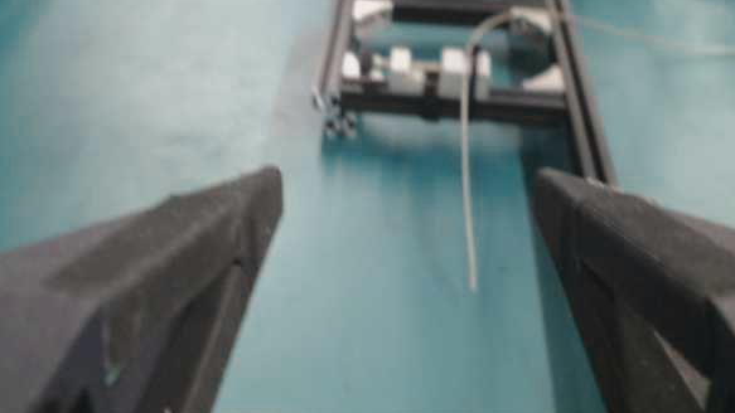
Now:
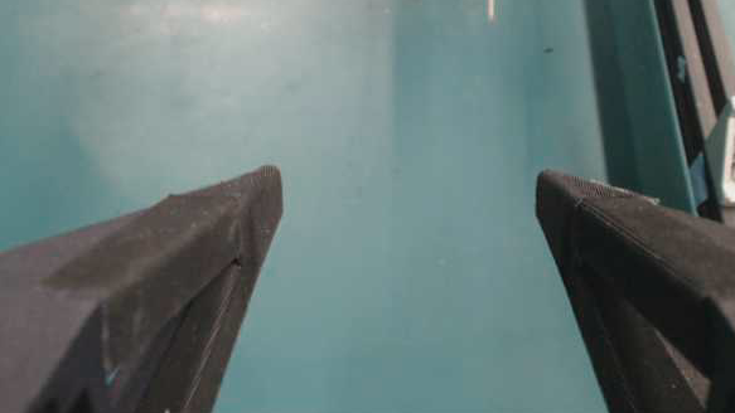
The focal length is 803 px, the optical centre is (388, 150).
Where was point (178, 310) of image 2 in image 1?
on the gripper
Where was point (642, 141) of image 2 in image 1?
[579, 344]
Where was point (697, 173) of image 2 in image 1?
hidden
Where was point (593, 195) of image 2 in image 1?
on the gripper
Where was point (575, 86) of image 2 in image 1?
[525, 298]
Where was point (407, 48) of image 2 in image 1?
[388, 266]
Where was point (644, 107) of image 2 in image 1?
hidden
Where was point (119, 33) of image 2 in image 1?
hidden
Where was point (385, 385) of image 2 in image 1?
out of view
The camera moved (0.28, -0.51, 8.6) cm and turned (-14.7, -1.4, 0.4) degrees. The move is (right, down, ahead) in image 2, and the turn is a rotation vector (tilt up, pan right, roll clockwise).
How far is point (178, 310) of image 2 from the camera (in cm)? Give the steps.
In image 1: it moves with the camera, so can't triangulate
Depth by eye ≈ 10.8 cm
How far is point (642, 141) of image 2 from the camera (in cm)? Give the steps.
In image 1: (579, 344)
Lens distortion: small
With the camera's turn undone = (579, 344) rotated by (14.7, 1.4, -0.4) degrees = (595, 133)
Parallax in x = 595 − 642 = -47 px
Pixels from centre = 595 − 388 = 207 px
Depth = (focal length × move right − pixels from centre × move ahead) / parallax = (803 × 0.28 − 207 × 8.6) / (-47) = (224.84 − 1780.2) / (-47) = -1555.36 / (-47) = 33.1 cm
